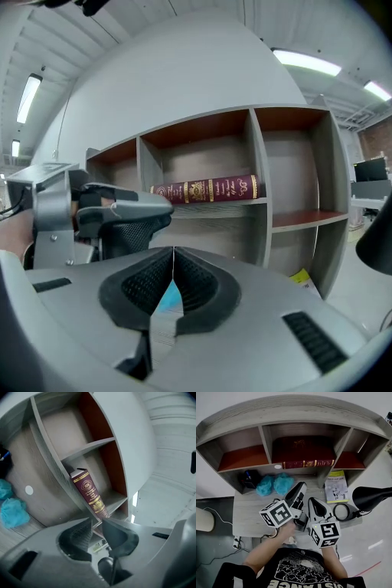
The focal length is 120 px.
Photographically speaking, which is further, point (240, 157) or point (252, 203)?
point (240, 157)

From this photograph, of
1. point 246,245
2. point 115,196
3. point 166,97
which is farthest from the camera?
point 166,97

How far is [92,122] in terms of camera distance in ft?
1.695

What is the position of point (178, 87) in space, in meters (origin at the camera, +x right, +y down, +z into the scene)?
(-0.062, -0.487, 0.394)

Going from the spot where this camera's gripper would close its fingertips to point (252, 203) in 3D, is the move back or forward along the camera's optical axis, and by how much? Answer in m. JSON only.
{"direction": "forward", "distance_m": 0.121}

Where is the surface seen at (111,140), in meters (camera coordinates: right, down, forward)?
(-0.440, -0.295, 0.477)

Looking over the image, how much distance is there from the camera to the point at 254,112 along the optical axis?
8.69 inches

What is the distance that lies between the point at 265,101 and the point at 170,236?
62.3 centimetres

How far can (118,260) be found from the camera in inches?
2.62

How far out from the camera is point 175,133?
1.023ft

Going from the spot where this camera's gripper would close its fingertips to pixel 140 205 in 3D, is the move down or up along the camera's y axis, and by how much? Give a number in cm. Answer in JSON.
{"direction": "up", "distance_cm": 4.2}

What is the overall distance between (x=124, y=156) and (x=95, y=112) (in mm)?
591

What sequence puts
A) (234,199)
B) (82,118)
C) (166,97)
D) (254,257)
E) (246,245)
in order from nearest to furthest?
(234,199)
(254,257)
(246,245)
(166,97)
(82,118)

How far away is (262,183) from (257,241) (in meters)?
0.161

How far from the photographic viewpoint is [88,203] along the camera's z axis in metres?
0.076

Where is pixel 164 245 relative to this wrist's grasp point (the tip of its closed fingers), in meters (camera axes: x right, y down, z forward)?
(-0.097, 0.146, 0.320)

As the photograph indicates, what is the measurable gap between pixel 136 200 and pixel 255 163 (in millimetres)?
283

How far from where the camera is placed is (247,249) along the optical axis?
36.1 centimetres

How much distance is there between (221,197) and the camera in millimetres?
211

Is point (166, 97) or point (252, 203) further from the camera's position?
point (166, 97)

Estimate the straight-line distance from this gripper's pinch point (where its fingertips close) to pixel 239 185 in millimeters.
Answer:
158

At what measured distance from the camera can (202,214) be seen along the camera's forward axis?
0.369m

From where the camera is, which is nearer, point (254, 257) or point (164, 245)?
point (254, 257)

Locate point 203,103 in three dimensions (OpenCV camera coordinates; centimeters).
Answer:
(3.9, -35.6, 38.0)

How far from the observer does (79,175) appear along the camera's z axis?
0.074m

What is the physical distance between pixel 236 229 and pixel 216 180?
224 millimetres

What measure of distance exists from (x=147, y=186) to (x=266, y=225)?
1.041 ft
